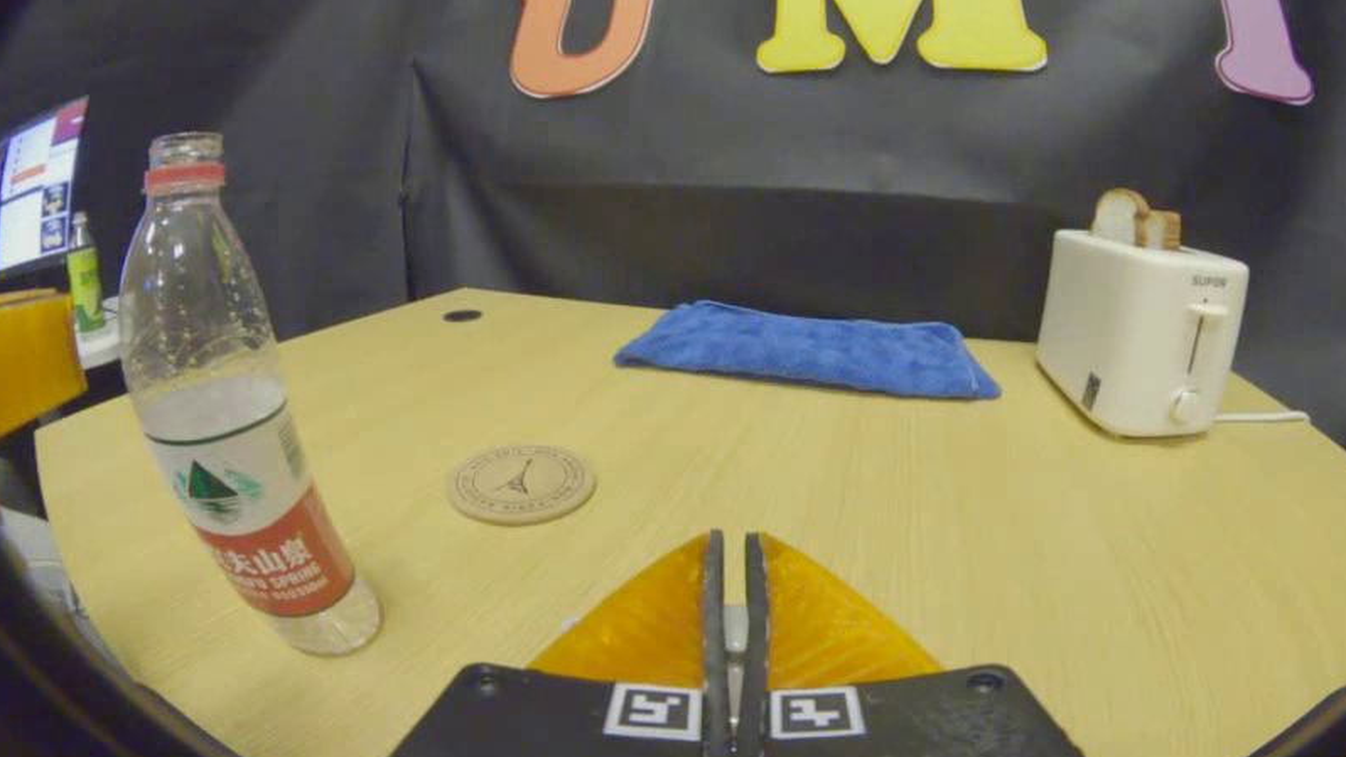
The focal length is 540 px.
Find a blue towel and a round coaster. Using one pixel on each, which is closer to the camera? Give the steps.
Blue towel: at (891, 358), depth ≈ 50.7 cm
Round coaster: at (523, 484), depth ≈ 29.1 cm
Comparison: 29.1 < 50.7
Closer: round coaster
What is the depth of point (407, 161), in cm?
88.3
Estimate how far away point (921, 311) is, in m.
0.622
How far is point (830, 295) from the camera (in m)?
0.659
